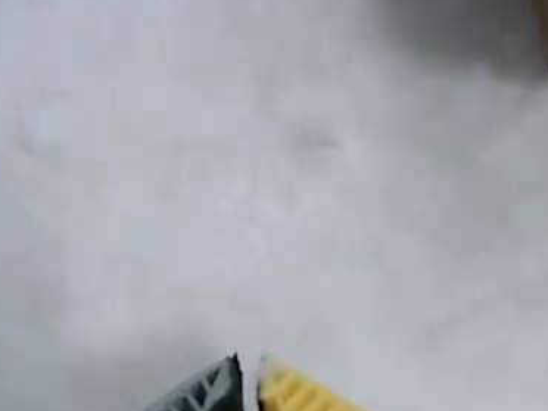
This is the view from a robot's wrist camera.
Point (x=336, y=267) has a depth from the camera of 0.17 m.
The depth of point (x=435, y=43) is 0.18 m.
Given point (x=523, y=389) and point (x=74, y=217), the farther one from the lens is point (x=74, y=217).
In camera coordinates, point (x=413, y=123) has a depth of 0.17 m.
